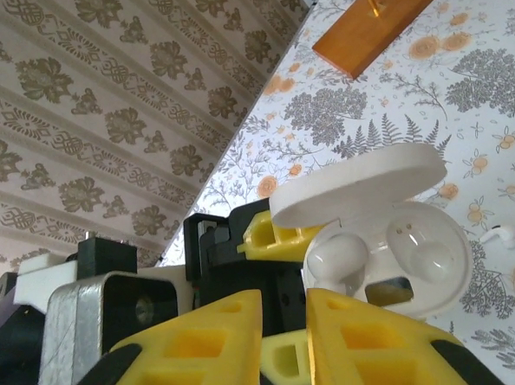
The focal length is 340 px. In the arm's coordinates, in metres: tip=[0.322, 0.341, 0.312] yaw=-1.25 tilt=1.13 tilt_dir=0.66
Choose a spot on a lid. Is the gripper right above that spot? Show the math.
Lid: pixel (380, 177)
Spot straight below the gripper: (479, 365)
Error right in the image ≈ 0.030 m (measured in the arm's xy plane; from this camera angle, the point appears left of the landing spot)
Error up in the image ≈ 0.034 m
Image right, in the arm's axes = (cos(yaw), sin(yaw)) = (cos(-1.25), sin(-1.25)) = (0.315, -0.949)
Image up, in the arm's axes = (-sin(yaw), cos(yaw)) = (0.949, 0.315)
Move = error right × image right + error up × image up = 0.030 × (0.315, -0.949) + 0.034 × (0.949, 0.315) = (0.042, -0.018) m
New position = tip + move = (0.322, 0.341) + (0.042, -0.018) = (0.364, 0.323) m
Length of the move = √(0.042² + (-0.018)²) = 0.046 m
Lined up (within 0.02 m)? 0.046 ≥ 0.02, so no
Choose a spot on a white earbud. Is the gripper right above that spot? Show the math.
White earbud: pixel (507, 233)
Spot straight below the gripper: (479, 365)
Error right in the image ≈ 0.058 m
Error up in the image ≈ 0.106 m
Image right, in the arm's axes = (cos(yaw), sin(yaw)) = (cos(-1.25), sin(-1.25)) = (0.315, -0.949)
Image up, in the arm's axes = (-sin(yaw), cos(yaw)) = (0.949, 0.315)
Move = error right × image right + error up × image up = 0.058 × (0.315, -0.949) + 0.106 × (0.949, 0.315) = (0.119, -0.022) m
New position = tip + move = (0.322, 0.341) + (0.119, -0.022) = (0.441, 0.319) m
Length of the move = √(0.119² + (-0.022)²) = 0.121 m
Lined up (within 0.02 m)? 0.121 ≥ 0.02, so no
